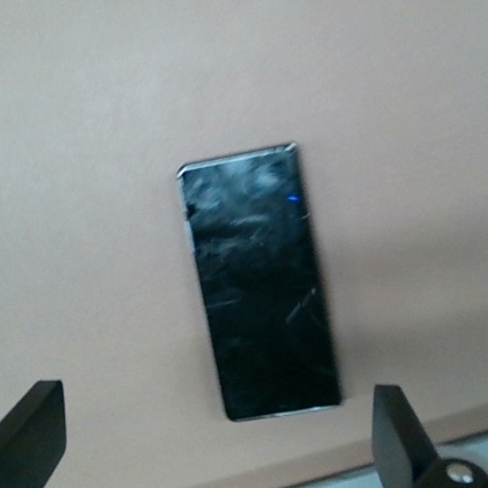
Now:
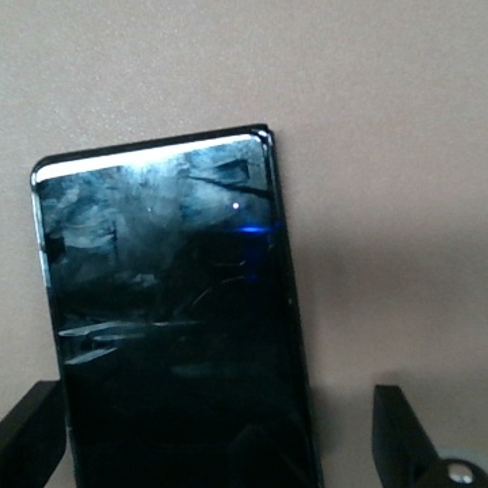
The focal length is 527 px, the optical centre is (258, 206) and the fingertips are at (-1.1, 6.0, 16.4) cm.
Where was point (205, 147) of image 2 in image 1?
[263, 154]
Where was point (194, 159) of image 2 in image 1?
[257, 161]
